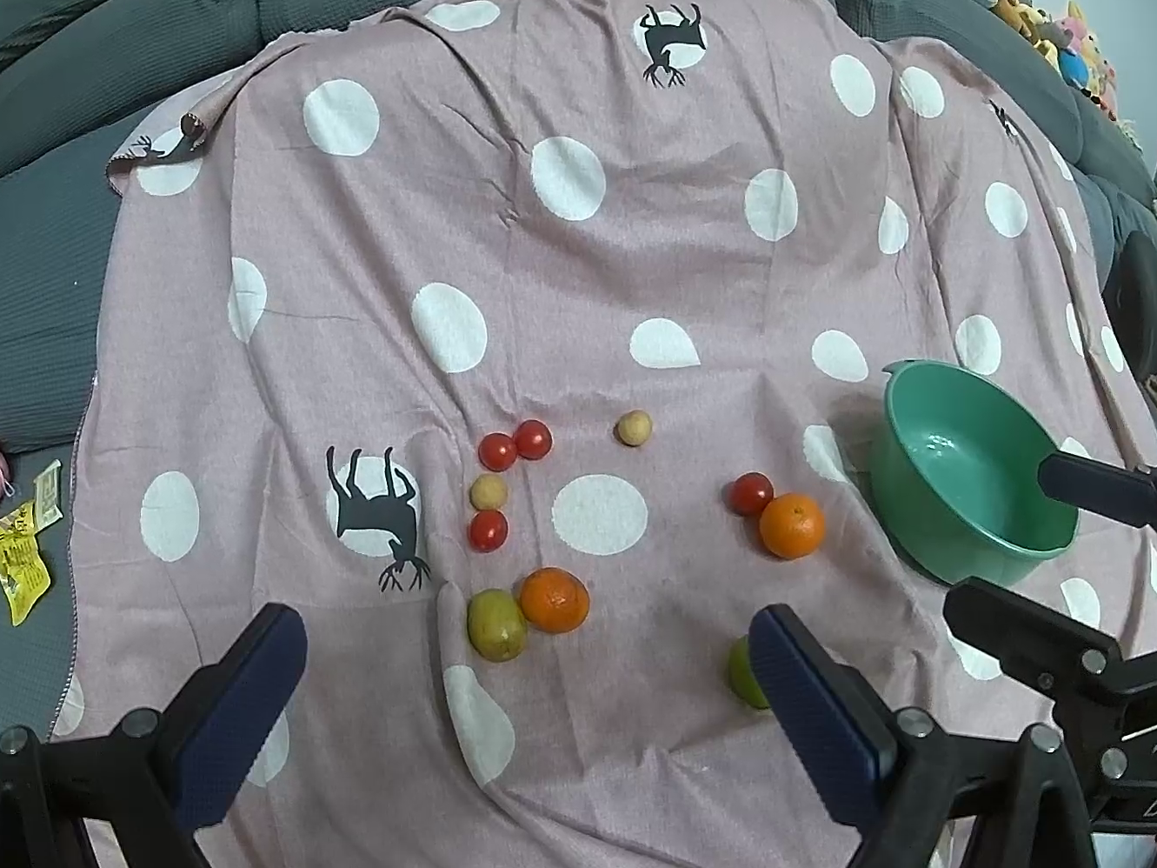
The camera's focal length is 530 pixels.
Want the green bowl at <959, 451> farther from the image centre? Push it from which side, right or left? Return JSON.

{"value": "left"}

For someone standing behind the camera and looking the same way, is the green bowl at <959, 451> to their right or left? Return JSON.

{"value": "right"}

